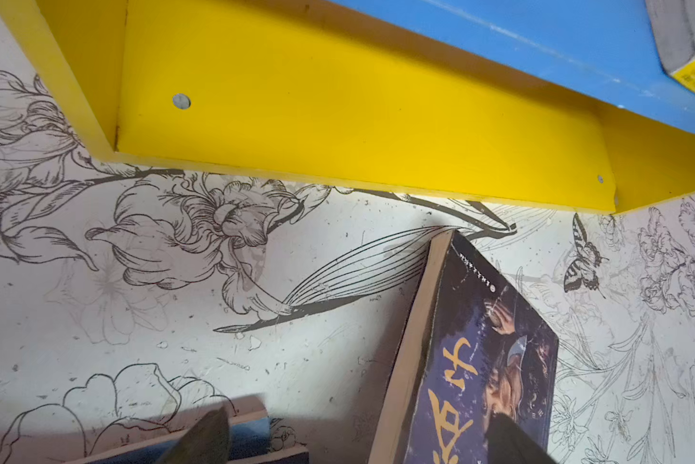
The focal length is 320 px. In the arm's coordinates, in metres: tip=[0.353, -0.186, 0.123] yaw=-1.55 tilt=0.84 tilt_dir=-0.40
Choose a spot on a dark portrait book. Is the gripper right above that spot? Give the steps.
Dark portrait book: at (476, 365)
Going straight down, the gripper lands at: (273, 391)
Gap right in the image ≈ 0.128 m
Gap up in the image ≈ 0.012 m
Image right, in the arm's axes = (cos(yaw), sin(yaw)) = (cos(-1.55), sin(-1.55)) = (0.021, -1.000)
Image up, in the arm's axes = (-sin(yaw), cos(yaw)) = (1.000, 0.021)
Move = gap right × image right + gap up × image up = 0.128 × (0.021, -1.000) + 0.012 × (1.000, 0.021) = (0.015, -0.128) m
New position = tip + move = (0.353, -0.186) + (0.015, -0.128) = (0.368, -0.314) m
Length of the move = √(0.015² + (-0.128)²) = 0.129 m
Lined up (within 0.02 m)? 0.129 ≥ 0.02, so no
